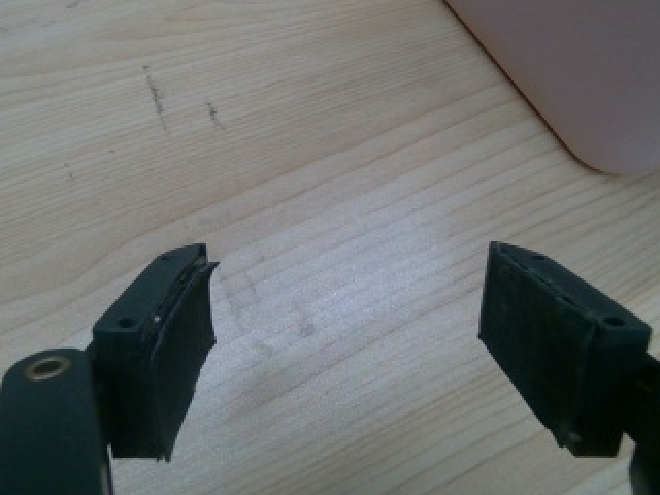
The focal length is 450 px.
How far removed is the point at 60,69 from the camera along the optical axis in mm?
196

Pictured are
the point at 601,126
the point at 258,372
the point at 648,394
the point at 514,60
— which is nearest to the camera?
the point at 648,394

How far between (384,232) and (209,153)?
7.9 cm

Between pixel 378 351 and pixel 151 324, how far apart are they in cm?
10.0

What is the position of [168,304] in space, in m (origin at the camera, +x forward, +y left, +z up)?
(0.077, 0.029, -0.010)

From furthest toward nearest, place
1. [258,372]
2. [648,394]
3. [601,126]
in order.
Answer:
[601,126] → [258,372] → [648,394]

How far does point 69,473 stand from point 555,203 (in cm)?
18.4

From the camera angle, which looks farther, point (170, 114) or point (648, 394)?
point (170, 114)

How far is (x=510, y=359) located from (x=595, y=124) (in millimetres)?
124

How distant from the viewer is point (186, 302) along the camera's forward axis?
0.083 metres

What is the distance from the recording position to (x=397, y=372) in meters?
0.154

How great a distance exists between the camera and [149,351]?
0.068 meters

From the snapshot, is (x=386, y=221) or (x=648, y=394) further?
(x=386, y=221)

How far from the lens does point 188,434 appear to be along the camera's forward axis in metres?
0.143

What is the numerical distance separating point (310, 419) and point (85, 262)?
3.96 inches

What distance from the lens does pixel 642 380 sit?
0.071 meters

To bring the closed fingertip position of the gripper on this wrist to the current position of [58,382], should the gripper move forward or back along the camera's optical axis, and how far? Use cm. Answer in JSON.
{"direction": "back", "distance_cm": 5.3}

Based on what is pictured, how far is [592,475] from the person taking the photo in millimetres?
145

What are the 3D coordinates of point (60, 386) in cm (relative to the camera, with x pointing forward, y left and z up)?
(6.0, 3.8, -2.0)

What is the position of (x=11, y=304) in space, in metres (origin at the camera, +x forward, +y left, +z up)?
(0.155, 0.116, -0.021)

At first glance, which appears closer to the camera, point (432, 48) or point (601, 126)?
point (601, 126)

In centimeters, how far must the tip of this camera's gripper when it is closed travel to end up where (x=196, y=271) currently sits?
3.8

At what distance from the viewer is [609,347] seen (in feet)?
0.230

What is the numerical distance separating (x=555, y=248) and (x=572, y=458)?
73mm

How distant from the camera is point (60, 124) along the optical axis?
7.29 inches

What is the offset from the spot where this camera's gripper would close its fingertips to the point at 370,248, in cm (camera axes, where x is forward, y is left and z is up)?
(5.7, -1.3, 0.7)

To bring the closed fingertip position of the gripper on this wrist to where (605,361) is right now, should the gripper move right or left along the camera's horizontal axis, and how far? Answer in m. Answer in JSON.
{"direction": "right", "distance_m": 0.040}
